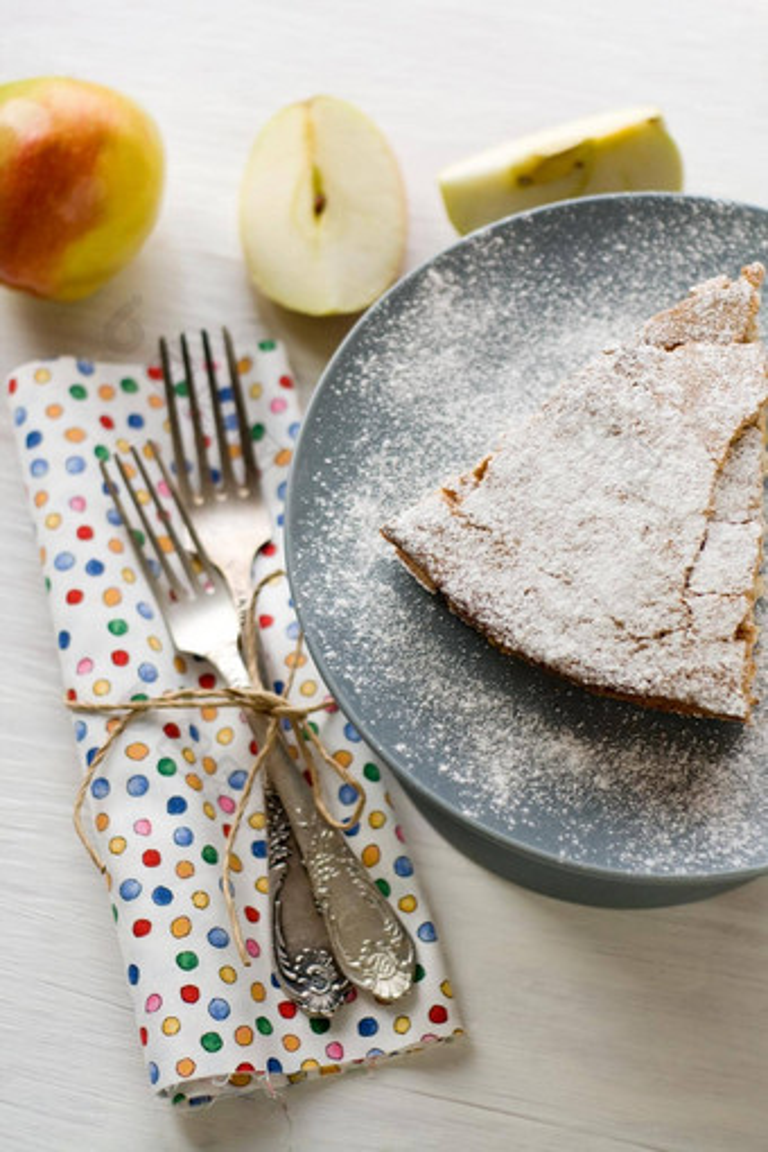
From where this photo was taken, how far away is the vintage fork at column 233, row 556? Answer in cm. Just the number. 58.5
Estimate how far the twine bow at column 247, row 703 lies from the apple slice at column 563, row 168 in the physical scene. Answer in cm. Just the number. 18.8
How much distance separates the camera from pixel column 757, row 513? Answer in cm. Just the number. 52.9
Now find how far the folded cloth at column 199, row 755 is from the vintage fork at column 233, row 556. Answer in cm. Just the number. 5.9
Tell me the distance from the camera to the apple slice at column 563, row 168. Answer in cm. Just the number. 60.0
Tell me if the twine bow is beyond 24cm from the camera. yes
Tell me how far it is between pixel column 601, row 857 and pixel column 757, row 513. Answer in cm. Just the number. 10.1
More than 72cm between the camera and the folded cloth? no
